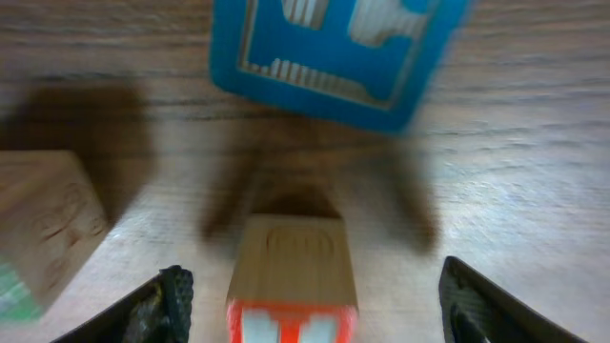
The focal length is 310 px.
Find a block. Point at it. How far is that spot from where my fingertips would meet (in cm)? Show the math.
Where the fingertips would meet: pixel (302, 281), depth ≈ 9.5 cm
Block: pixel (53, 227), depth ≈ 7.6 cm
Forward = object depth - fingertip depth = 7.6 - 9.5 = -1.9 cm
Right of the fingertips ≈ -6.1 cm
Down from the fingertips ≈ -2.0 cm
Straight-line distance = √(forward² + right² + down²) = √((-1.9)² + (-6.1)² + (-2.0)²) = 6.7 cm
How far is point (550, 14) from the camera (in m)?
0.064
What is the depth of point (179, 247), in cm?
10.2
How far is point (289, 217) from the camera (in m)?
0.092
